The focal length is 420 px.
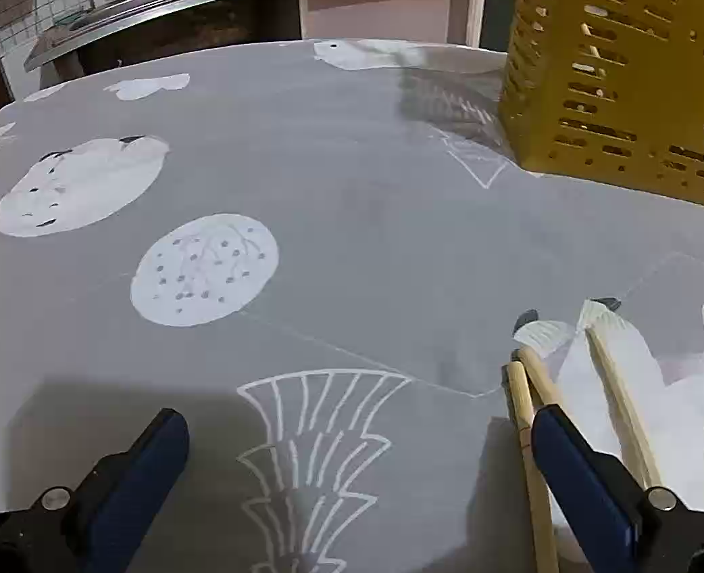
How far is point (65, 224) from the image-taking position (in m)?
0.18

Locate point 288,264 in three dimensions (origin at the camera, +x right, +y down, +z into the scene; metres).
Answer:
(-0.024, -0.008, 0.159)

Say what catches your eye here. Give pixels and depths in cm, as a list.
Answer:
- yellow slotted utensil holder [635, 80]: 15.5 cm
- grey patterned table [289, 216]: 17.7 cm

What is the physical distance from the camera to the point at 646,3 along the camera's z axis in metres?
0.12

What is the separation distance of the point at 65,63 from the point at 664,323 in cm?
100.2

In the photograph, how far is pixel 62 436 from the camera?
110 mm

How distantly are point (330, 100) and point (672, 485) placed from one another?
26.7 centimetres

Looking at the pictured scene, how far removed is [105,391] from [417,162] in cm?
17.4

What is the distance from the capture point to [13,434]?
0.11 metres

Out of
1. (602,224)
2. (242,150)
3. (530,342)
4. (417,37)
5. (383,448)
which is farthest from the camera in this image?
(417,37)

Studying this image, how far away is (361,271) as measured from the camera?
157mm

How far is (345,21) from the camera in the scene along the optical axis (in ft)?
3.07

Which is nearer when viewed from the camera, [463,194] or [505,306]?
[505,306]

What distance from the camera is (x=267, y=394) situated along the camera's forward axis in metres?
0.12

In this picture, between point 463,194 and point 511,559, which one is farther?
point 463,194

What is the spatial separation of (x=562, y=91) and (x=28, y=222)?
29.0 cm

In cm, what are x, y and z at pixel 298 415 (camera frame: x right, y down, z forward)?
(-1.6, 3.8, 12.0)

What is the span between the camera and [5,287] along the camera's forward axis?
151mm
